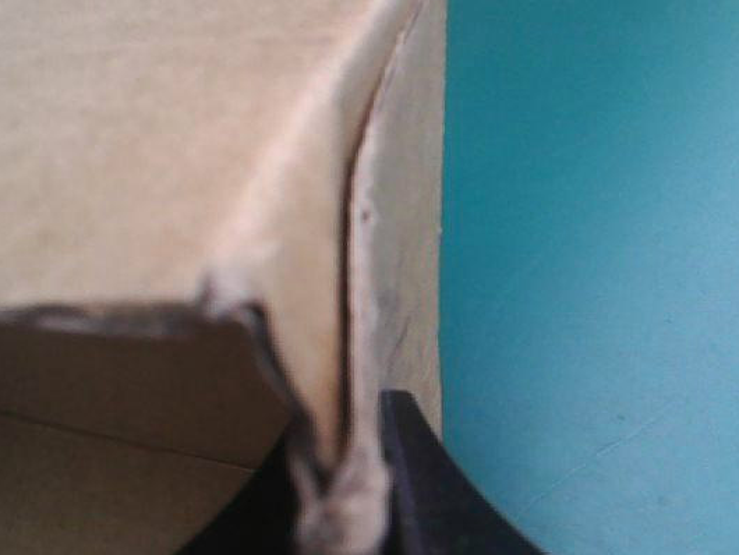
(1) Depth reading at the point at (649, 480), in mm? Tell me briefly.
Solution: Estimated at 222 millimeters.
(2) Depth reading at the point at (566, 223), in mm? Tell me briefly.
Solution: Estimated at 274 millimeters.
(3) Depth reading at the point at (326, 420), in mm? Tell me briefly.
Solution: Estimated at 97 millimeters.
